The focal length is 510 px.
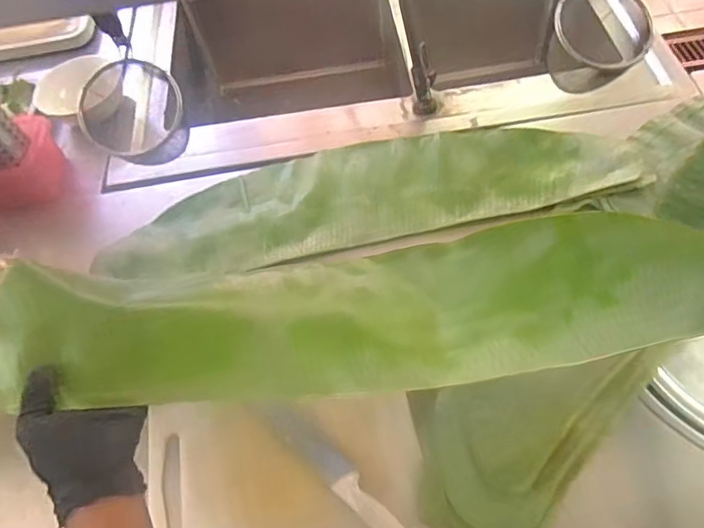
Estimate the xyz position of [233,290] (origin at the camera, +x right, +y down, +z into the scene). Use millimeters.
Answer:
(-127, 29, 559)

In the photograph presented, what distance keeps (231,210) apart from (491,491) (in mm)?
600

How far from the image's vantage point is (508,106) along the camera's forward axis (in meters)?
0.93

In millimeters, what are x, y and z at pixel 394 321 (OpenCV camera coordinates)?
(48, 65, 575)

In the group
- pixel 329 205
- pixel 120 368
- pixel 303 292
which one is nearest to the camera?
pixel 120 368

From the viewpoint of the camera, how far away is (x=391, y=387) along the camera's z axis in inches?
20.66

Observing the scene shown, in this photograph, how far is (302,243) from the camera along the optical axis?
819 millimetres

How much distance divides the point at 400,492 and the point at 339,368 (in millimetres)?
213

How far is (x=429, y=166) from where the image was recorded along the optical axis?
0.86 meters

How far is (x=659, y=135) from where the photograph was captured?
2.751ft

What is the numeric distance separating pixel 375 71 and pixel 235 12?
407 mm

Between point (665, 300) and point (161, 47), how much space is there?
1129 millimetres

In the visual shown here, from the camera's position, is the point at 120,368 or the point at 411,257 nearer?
the point at 120,368

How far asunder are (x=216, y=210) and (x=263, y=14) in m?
0.76

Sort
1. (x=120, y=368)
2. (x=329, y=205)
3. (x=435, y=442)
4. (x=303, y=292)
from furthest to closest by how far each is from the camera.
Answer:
1. (x=329, y=205)
2. (x=435, y=442)
3. (x=303, y=292)
4. (x=120, y=368)

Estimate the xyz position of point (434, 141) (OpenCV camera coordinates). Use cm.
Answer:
(14.6, -21.5, 88.4)

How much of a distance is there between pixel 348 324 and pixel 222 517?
30.5 centimetres

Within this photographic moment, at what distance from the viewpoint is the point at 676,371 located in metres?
0.68

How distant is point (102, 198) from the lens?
0.98 m

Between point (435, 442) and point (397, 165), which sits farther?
point (397, 165)

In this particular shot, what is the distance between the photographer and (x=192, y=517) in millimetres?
644

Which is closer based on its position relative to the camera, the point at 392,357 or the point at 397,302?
the point at 392,357

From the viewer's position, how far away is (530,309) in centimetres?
57.7
